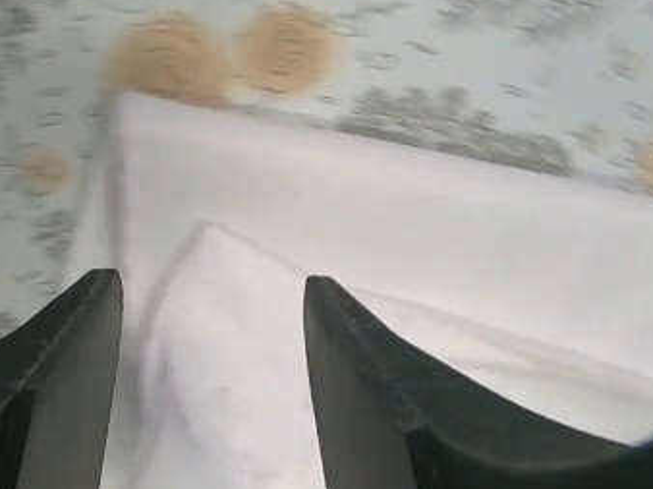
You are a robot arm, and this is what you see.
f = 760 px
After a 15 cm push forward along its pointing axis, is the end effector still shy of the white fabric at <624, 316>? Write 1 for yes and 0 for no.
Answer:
0
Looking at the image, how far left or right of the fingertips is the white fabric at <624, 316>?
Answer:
right by 14.8 cm
